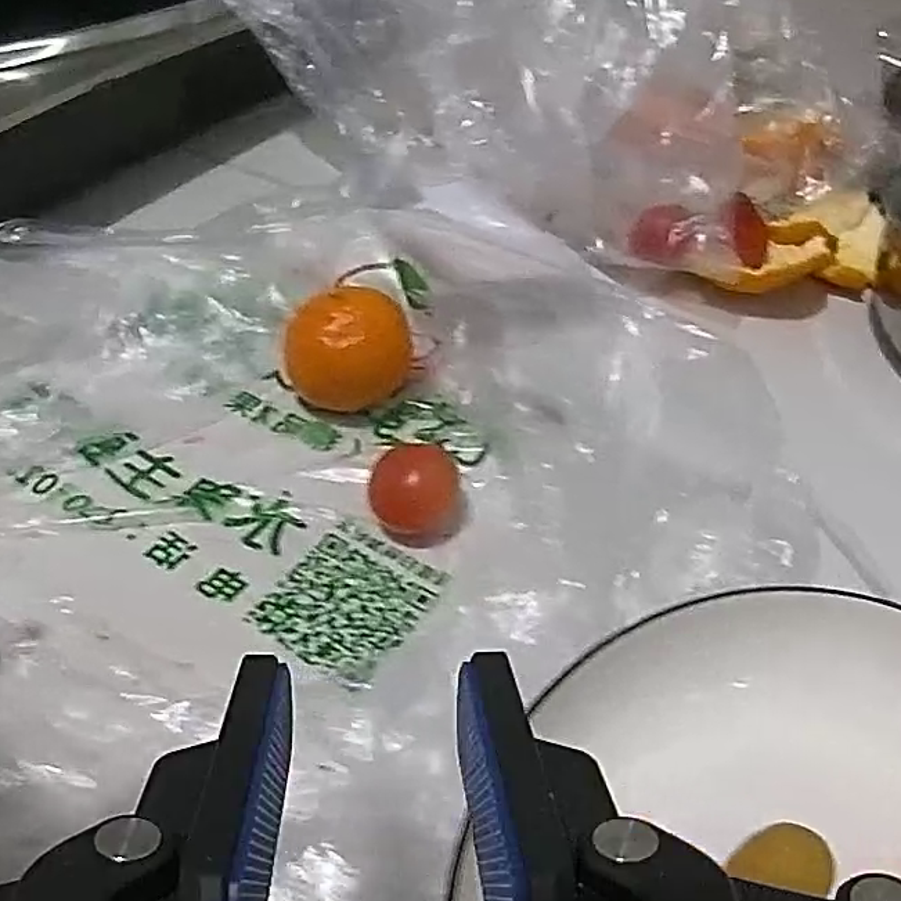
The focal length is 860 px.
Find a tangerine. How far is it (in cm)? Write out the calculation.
Position in the image: (348, 350)
Opposite edges: (280, 348), (414, 348)
Size in pixels = 414 − 280 = 134 px
True size ≈ 4.6 cm
Depth = focal length × true size / size in pixels = 860 × 4.6 / 134 = 29.5 cm
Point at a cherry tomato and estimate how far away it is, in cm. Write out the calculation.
Position in the image: (413, 492)
Opposite edges: (415, 443), (415, 547)
Size in pixels = 547 − 443 = 104 px
True size ≈ 3.1 cm
Depth = focal length × true size / size in pixels = 860 × 3.1 / 104 = 25.6 cm
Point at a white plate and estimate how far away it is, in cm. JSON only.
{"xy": [802, 699], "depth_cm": 20.0}
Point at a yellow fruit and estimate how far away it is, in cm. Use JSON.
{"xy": [781, 856], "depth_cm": 15.3}
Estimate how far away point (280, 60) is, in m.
0.42
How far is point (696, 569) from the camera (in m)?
0.23
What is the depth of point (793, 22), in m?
0.38
